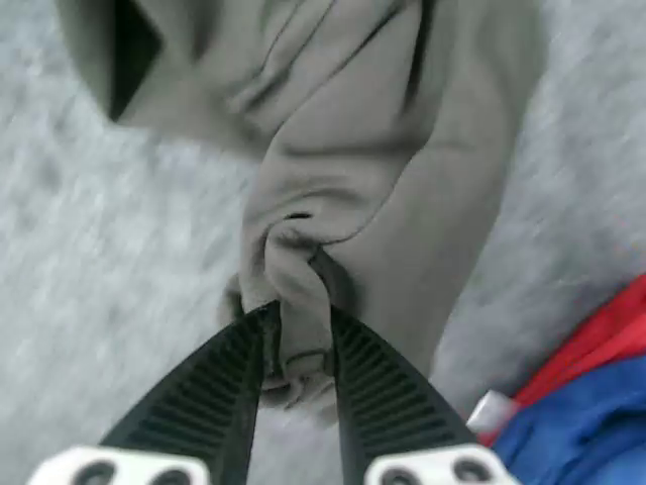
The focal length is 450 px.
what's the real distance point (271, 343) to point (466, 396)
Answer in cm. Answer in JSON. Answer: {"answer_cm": 11.6}
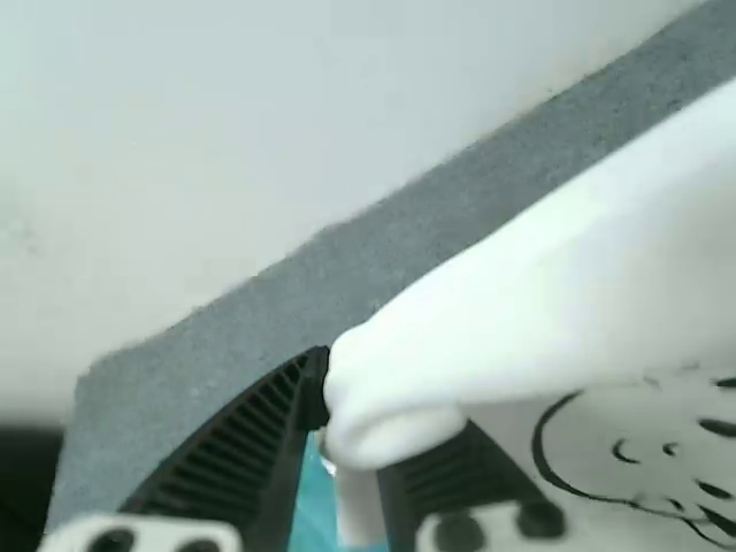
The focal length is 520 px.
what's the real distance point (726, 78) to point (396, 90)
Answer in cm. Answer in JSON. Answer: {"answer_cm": 28.5}
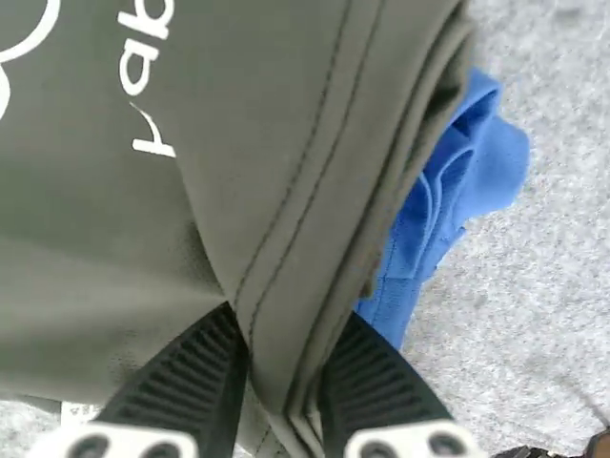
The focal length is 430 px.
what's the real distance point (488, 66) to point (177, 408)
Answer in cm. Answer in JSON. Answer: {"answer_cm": 15.4}
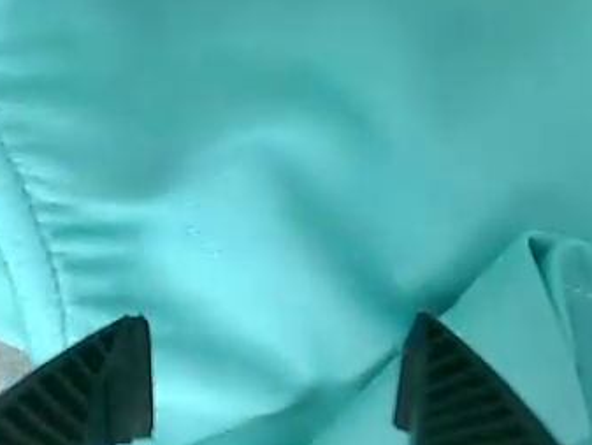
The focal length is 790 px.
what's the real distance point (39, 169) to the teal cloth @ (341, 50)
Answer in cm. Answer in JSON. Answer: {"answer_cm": 6.2}
